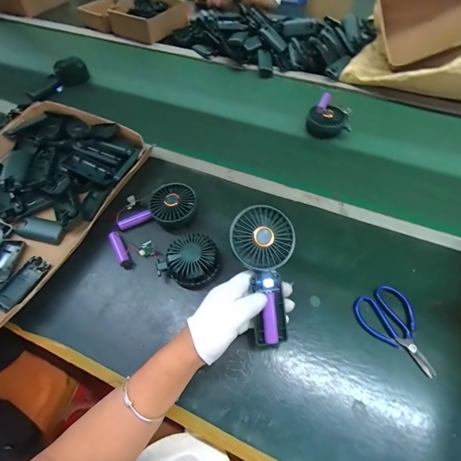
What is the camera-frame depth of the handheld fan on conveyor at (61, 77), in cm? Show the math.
Edge pixels: (26, 94), (88, 69)
Real size parallel to the image plane ≈ 19.4 cm
Size in the image = √((88 − 26)² + (94 − 69)²) = 67 px
Focal length ≈ 270 px
Depth = focal length × real size / size in the image = 270 × 19.4 / 67 = 78.2 cm
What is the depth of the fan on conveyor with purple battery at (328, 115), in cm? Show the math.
Edge pixels: (326, 91), (326, 139)
Real size parallel to the image plane ≈ 11.3 cm
Size in the image = 139 − 91 = 48 px
Depth = focal length × real size / size in the image = 270 × 11.3 / 48 = 63.6 cm
